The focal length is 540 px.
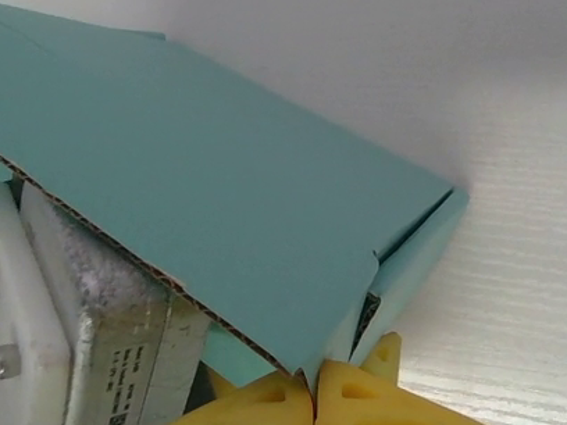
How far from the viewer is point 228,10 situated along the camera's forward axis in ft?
0.747

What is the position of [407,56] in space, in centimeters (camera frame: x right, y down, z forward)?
(4.6, -5.8, 19.8)

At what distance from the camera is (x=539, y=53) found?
179 millimetres

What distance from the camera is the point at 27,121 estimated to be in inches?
4.42

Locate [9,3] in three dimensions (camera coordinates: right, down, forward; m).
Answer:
(-0.143, -0.109, 0.281)

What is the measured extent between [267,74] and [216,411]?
16.9 centimetres

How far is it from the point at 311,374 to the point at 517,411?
144mm

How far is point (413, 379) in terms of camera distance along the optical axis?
8.26 inches

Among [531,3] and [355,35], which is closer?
[531,3]

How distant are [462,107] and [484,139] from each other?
0.014 m

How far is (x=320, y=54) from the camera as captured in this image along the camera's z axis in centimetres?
21.2

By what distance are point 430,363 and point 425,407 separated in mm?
139

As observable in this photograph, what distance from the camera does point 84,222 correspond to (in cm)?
9.2

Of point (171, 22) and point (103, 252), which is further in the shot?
point (171, 22)

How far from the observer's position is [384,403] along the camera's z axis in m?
0.077

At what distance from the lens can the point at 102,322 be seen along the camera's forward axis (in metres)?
0.091

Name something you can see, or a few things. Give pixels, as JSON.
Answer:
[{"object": "paper box", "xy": [178, 175]}]
